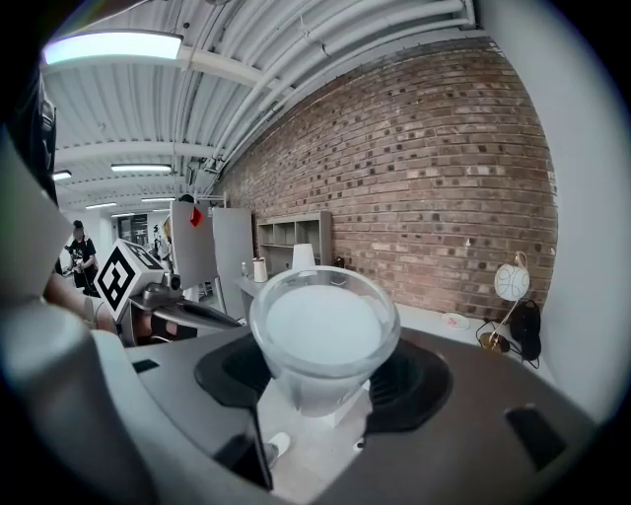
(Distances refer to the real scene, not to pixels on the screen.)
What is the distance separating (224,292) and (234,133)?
7.304ft

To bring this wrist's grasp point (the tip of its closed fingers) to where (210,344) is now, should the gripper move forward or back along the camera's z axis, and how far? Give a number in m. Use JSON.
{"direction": "back", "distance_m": 0.055}

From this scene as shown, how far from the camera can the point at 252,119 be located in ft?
4.25

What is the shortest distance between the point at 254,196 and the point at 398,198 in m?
1.80

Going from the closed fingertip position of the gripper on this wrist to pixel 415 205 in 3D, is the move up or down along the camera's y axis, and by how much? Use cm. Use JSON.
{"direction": "up", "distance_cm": 29.6}

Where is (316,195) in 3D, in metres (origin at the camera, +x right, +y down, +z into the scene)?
(-0.013, -0.442, 1.161)

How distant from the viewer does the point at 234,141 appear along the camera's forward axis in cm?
166.0

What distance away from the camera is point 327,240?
1.07 meters

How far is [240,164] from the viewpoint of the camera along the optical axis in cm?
220.8

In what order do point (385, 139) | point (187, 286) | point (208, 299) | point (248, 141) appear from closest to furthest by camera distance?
point (385, 139)
point (187, 286)
point (248, 141)
point (208, 299)

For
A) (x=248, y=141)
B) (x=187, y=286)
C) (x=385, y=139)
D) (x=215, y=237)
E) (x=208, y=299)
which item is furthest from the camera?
(x=208, y=299)

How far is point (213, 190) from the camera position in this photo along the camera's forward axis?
377.1 centimetres

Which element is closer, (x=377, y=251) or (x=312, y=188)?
(x=377, y=251)

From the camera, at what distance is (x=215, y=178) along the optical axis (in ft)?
9.50

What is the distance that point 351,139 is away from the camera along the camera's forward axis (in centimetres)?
88.7

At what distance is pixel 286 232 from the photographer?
143.3 cm

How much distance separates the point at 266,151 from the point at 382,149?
1456 millimetres

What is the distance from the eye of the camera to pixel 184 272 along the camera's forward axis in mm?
1194

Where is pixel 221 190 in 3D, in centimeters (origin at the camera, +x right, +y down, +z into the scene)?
(-236.8, -145.5, 312.1)

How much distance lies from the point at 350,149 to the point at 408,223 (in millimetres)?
636

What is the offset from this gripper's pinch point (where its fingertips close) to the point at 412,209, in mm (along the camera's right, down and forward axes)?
(520, -277, 616)

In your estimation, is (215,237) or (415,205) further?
(215,237)

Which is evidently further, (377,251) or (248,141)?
(248,141)

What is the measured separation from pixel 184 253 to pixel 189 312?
156.3cm

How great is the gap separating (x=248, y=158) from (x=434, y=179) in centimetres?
237.2

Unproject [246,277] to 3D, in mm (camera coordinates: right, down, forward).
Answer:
(-708, 268, 1380)

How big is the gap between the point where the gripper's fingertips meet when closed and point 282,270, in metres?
1.52
